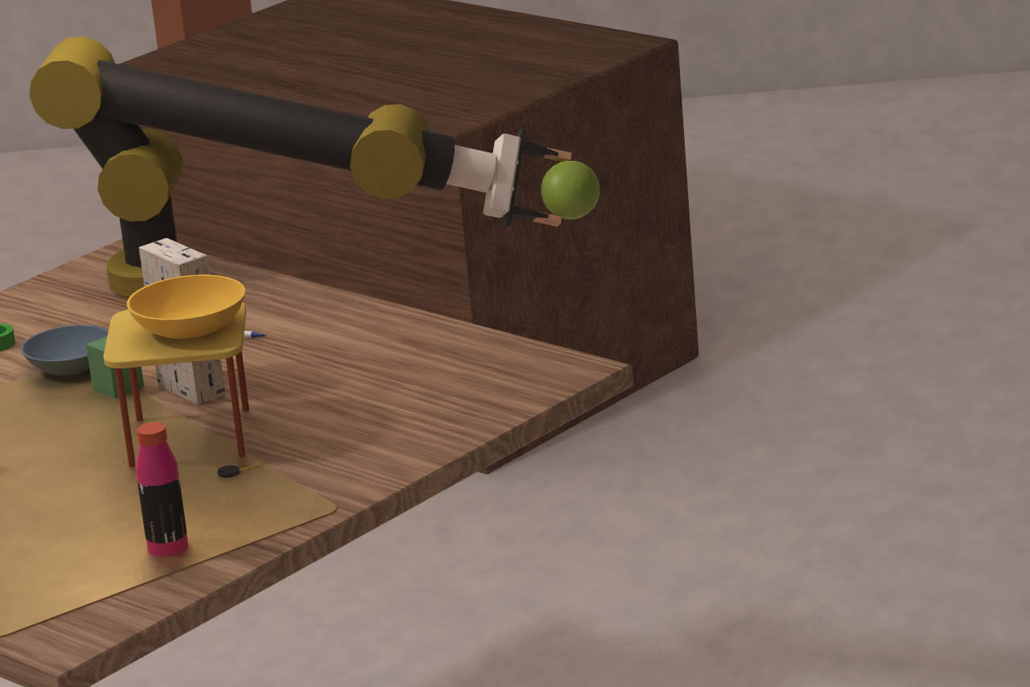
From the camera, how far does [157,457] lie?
10.470ft

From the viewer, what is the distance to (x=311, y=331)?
3768 millimetres

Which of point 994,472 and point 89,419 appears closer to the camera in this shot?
point 89,419

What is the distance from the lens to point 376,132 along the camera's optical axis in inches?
147.84

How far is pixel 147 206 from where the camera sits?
3.87 m

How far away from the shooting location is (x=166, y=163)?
3871 millimetres

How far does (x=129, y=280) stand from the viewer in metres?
3.90

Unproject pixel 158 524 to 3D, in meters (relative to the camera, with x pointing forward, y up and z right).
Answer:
(3.215, -0.186, -0.365)

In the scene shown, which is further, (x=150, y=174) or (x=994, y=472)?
(x=994, y=472)

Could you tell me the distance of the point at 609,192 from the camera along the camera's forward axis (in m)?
5.23

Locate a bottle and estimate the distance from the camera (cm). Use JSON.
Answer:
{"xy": [160, 492], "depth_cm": 320.1}

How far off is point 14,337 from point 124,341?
1.360ft

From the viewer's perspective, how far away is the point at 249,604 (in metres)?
4.79

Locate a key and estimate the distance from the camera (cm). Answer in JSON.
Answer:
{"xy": [236, 469], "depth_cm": 340.4}

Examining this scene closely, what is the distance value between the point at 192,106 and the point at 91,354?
0.36 metres

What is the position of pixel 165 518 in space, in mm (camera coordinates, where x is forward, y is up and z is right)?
(3212, -179, -358)

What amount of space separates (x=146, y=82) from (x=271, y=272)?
30.2 centimetres

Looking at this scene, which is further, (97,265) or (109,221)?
(109,221)

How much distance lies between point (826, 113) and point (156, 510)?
367.6 cm
